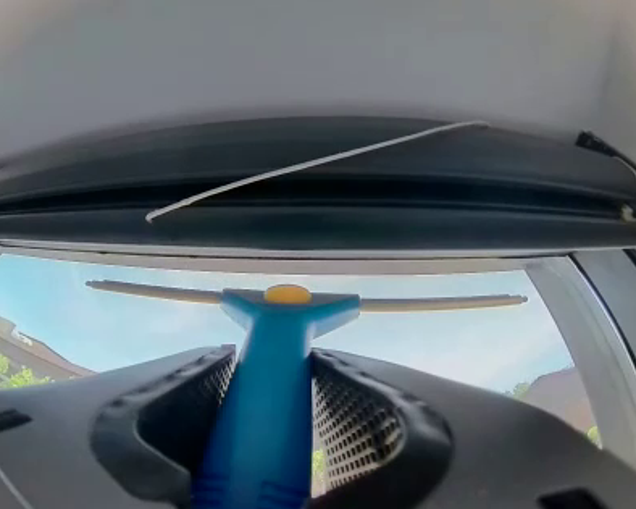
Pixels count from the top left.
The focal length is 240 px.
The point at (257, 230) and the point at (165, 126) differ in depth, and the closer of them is the point at (257, 230).
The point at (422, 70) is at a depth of 0.168 meters.
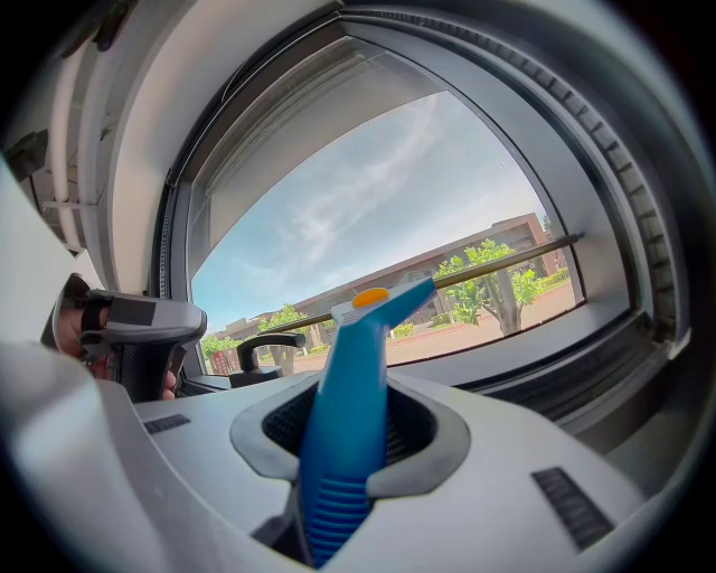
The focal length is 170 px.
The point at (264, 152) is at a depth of 0.419 meters.
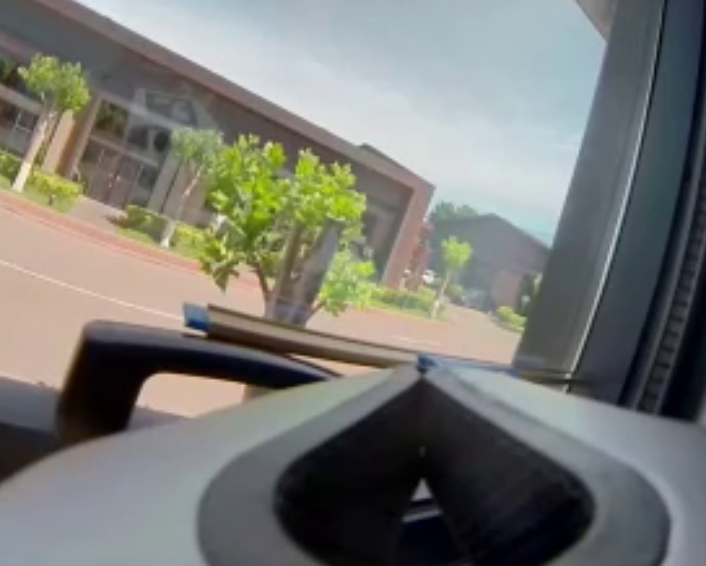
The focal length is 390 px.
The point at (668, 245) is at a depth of 0.296 meters.
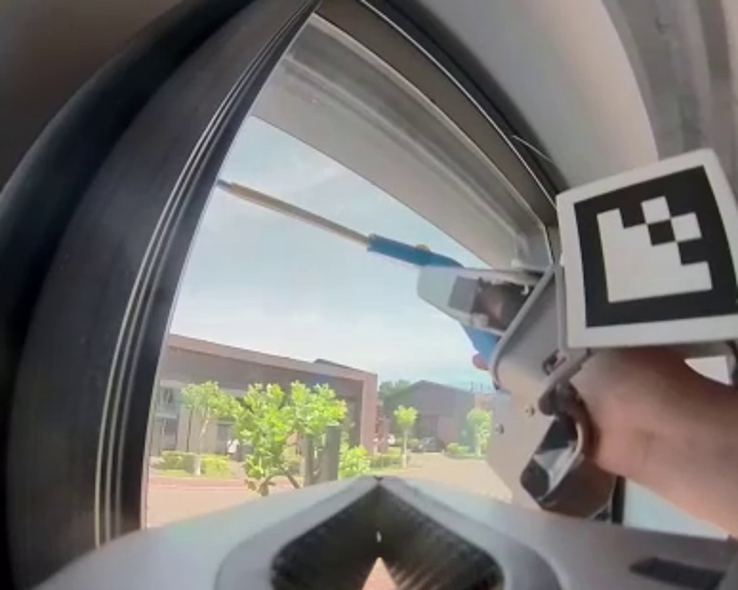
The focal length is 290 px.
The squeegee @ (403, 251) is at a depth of 0.234 meters.
